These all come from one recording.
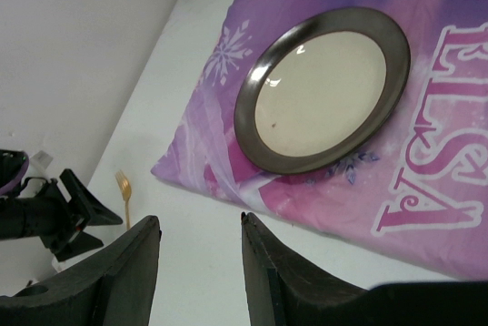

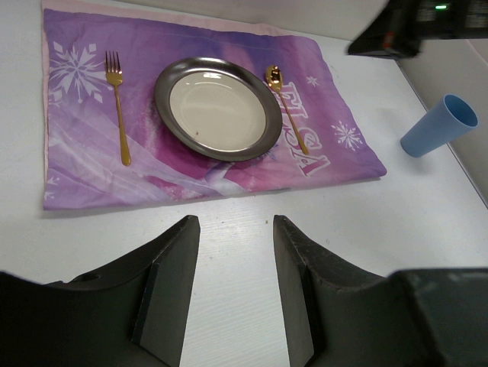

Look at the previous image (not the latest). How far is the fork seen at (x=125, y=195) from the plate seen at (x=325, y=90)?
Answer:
40.0 centimetres
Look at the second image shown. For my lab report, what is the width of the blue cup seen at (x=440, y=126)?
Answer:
7.2 centimetres
